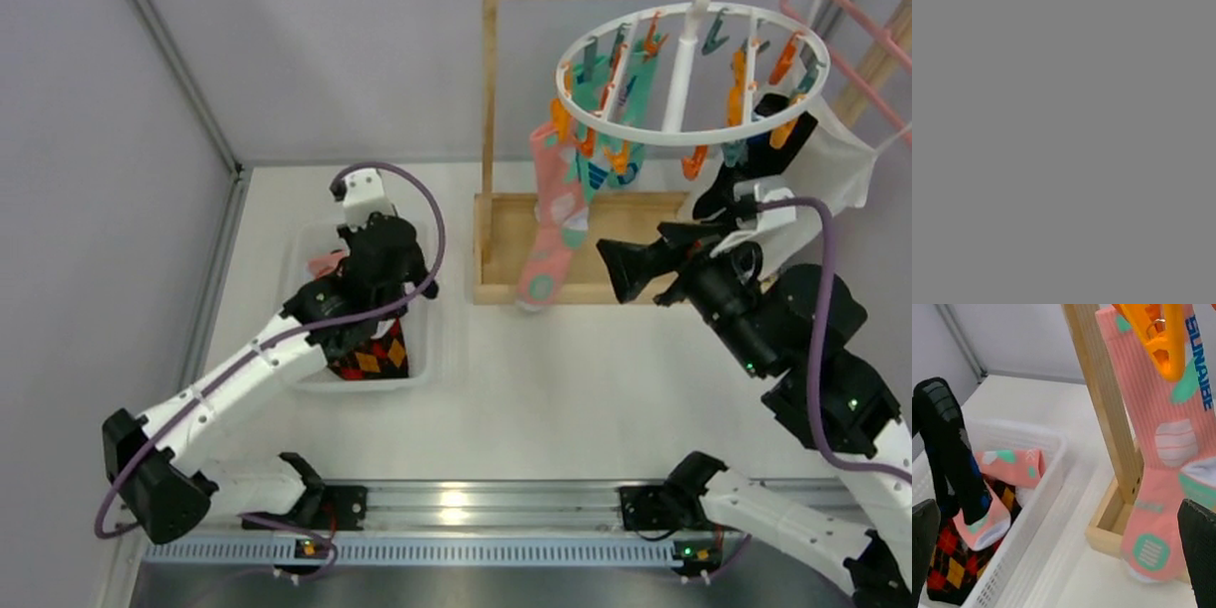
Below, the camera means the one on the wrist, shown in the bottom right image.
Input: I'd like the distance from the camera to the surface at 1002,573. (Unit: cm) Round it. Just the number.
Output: 58
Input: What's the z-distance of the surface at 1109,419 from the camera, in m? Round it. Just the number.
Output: 0.51
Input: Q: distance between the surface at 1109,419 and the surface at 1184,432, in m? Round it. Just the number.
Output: 0.14
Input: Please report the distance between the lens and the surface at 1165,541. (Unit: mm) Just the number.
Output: 463
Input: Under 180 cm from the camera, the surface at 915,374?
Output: yep
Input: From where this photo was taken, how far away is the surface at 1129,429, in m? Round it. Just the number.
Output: 0.56
